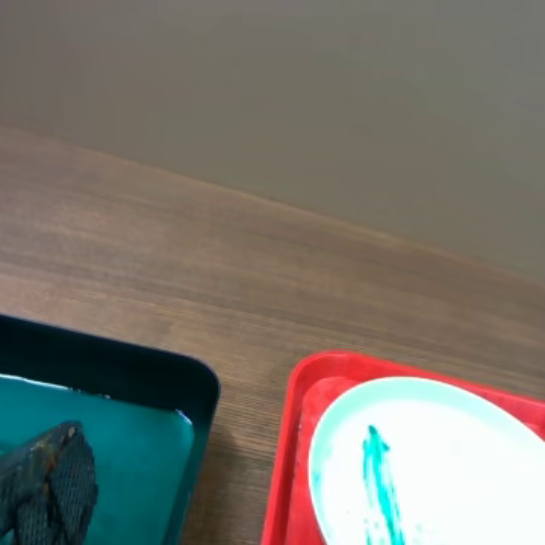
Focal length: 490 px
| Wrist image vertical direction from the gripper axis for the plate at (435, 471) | down |
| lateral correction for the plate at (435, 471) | right |
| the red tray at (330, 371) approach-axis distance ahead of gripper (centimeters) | 22.5 |
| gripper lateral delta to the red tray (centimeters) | 0.8 to the left |
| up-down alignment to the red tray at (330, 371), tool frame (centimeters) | 15.4 down |
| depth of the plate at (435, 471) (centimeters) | 31.8 |
